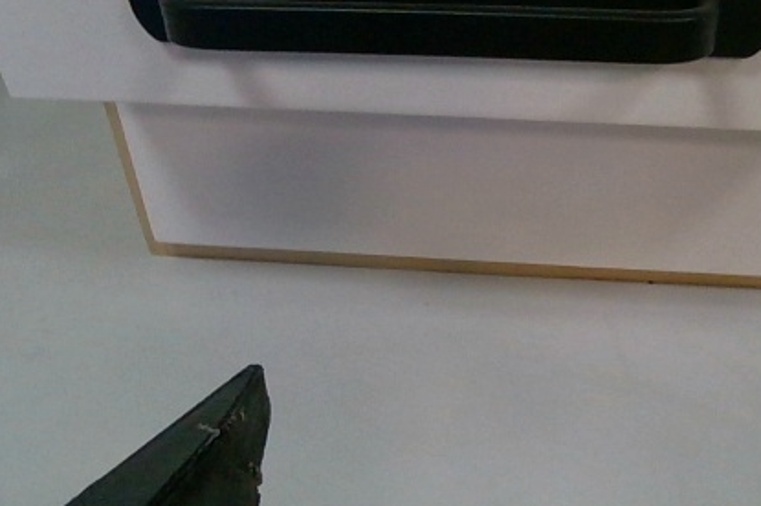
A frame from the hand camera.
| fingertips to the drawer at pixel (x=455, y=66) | 6.6 inches. |
